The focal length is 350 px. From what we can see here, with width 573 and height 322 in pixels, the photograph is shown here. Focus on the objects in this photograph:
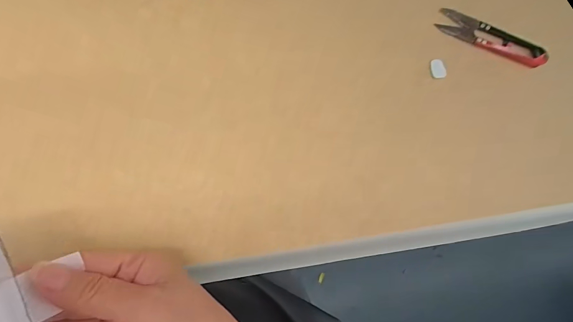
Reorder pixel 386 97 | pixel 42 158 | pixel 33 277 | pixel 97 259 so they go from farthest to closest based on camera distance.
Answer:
pixel 386 97
pixel 42 158
pixel 97 259
pixel 33 277

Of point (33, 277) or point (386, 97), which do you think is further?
point (386, 97)

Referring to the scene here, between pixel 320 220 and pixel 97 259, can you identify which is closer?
pixel 97 259

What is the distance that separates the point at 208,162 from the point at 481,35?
267 mm

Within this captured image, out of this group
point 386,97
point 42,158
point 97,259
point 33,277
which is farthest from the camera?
point 386,97

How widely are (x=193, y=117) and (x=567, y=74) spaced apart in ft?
1.063

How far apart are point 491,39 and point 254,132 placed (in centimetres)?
23.0

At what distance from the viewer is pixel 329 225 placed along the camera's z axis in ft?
0.939

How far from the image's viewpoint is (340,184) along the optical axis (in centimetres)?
29.1

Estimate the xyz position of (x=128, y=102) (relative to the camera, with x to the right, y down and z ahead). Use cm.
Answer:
(-12.5, -4.7, 27.8)

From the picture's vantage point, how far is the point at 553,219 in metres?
0.356

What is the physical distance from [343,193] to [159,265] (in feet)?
0.496

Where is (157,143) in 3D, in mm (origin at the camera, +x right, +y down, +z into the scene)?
(-103, -14, 278)

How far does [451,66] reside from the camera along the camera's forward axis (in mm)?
312

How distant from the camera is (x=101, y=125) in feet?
0.893

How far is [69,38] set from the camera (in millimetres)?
275

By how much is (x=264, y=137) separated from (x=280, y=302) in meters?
0.193

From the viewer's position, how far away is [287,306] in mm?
375

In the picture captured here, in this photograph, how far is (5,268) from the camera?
186 mm

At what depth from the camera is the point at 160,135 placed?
0.917 feet

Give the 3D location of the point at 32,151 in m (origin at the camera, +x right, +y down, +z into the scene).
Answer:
(-0.190, -0.007, 0.263)

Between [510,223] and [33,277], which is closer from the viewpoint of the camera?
[33,277]

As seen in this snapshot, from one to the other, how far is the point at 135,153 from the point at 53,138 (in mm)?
60
